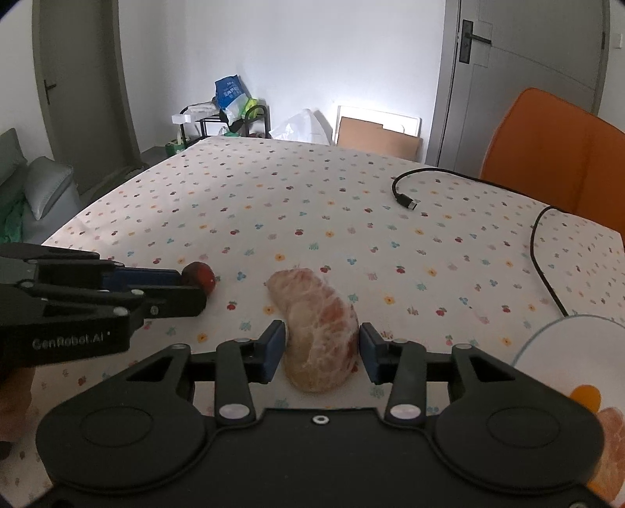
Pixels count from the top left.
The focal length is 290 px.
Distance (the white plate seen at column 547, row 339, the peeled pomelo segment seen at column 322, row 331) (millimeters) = 129
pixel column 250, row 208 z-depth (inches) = 10.9
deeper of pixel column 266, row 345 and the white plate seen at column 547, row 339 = white plate seen at column 547, row 339
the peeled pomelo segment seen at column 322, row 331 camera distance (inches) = 5.0
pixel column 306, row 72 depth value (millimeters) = 1428
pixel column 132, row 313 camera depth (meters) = 0.116
